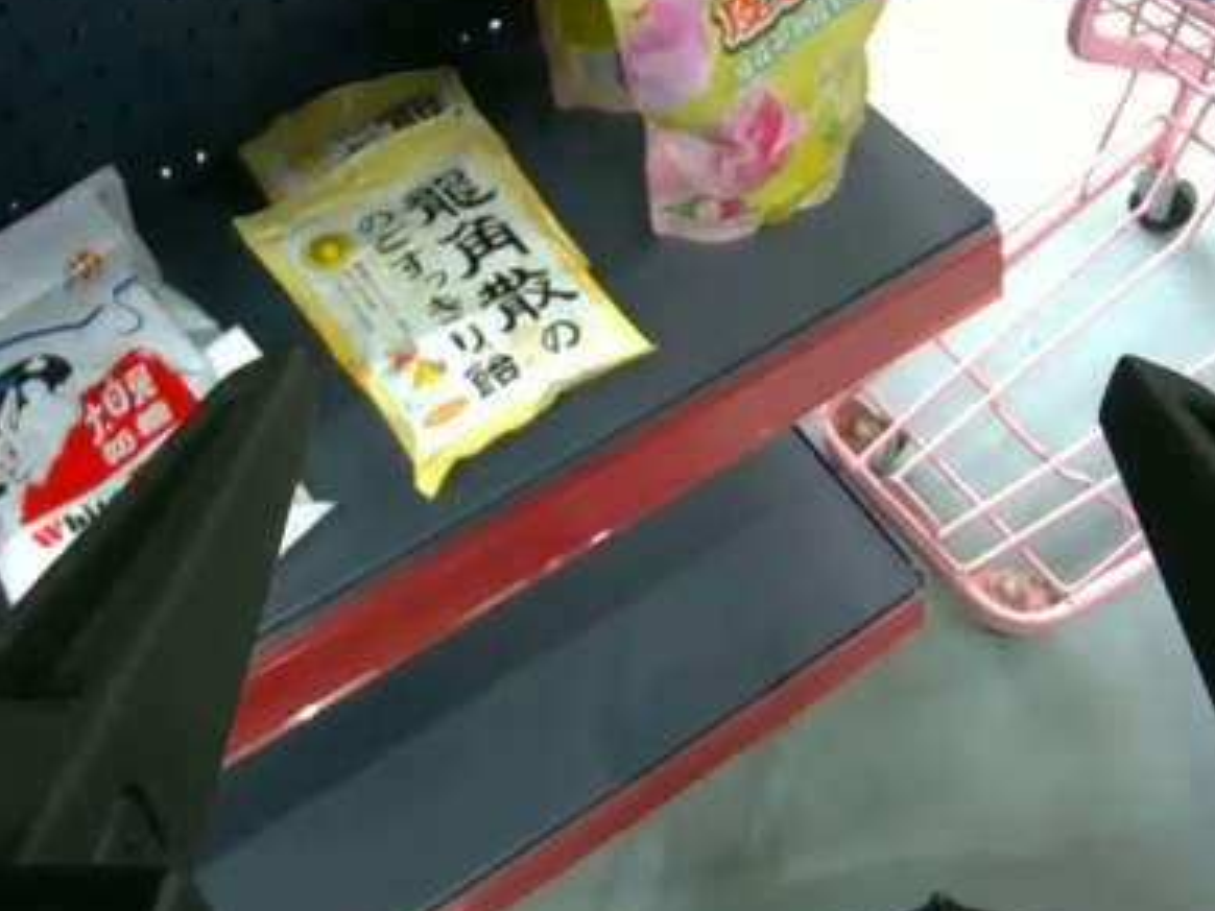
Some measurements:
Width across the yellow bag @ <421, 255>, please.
approx. 13.4 centimetres
